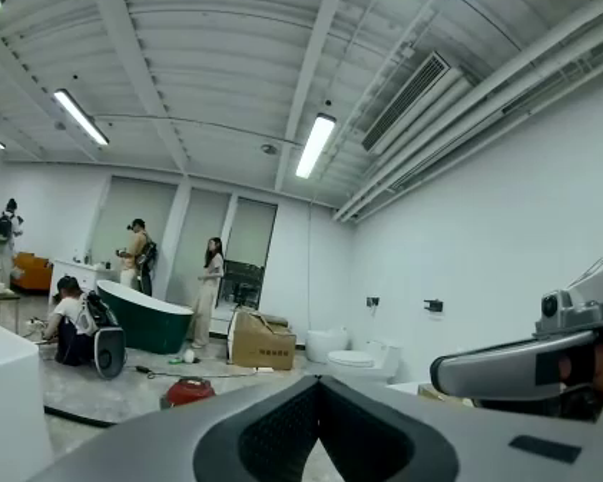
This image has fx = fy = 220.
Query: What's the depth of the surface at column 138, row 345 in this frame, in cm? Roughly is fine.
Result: 200 centimetres
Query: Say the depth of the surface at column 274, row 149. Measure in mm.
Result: 2443 millimetres
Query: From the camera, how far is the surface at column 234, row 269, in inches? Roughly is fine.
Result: 150 inches
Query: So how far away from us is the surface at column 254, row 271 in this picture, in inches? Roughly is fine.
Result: 151 inches
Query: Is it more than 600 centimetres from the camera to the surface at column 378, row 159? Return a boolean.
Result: false
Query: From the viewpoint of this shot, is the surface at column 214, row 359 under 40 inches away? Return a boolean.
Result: false
